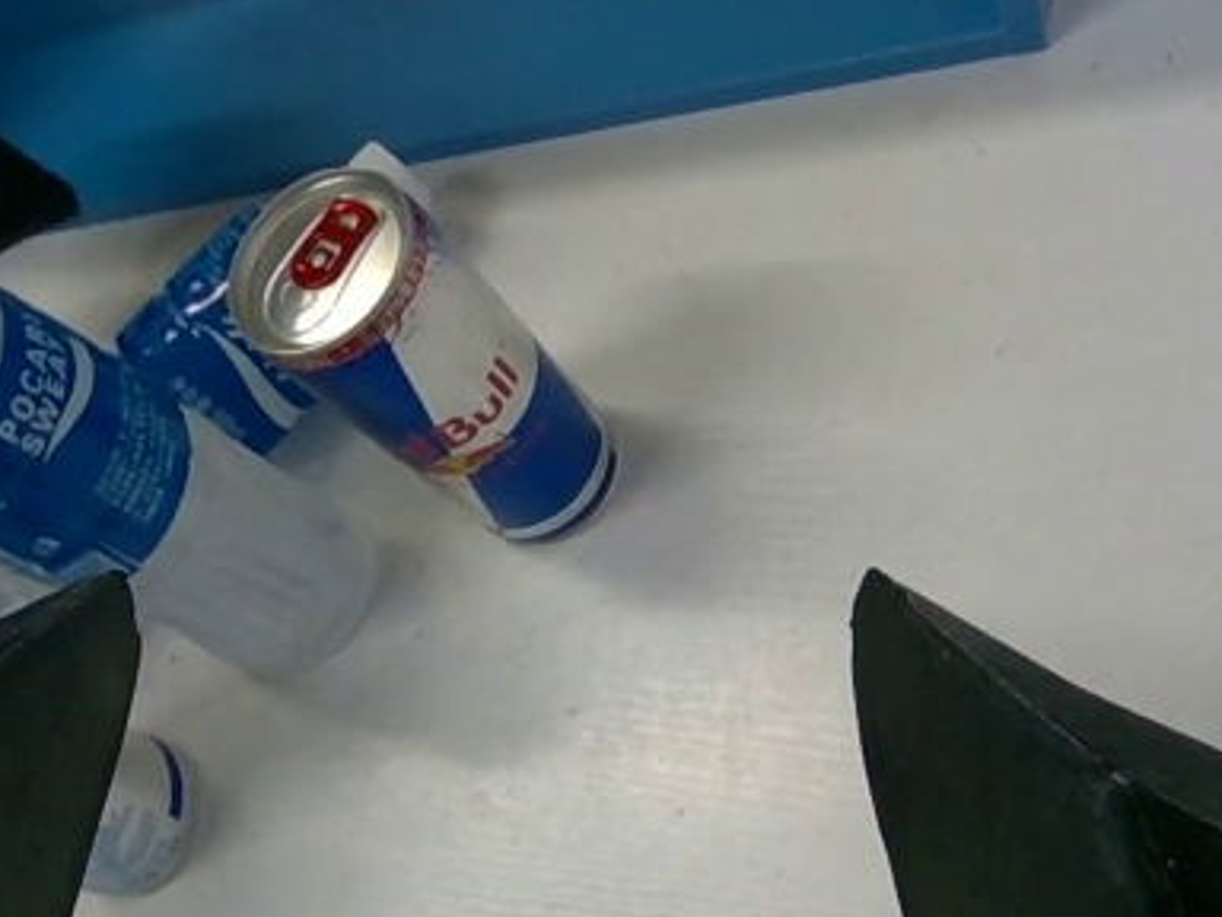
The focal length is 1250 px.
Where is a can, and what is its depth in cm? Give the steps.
Location: (348, 281)
Opposite edges: (366, 431), (494, 289)
Span in the image = sqrt((494 - 366)^2 + (431 - 289)^2) = 191 px
True span ≈ 4.9 cm
Depth = focal length * true span / span in the image = 1250 * 4.9 / 191 = 32.1 cm
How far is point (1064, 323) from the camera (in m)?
0.353
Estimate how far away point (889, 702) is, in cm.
13.3
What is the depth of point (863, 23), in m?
0.412
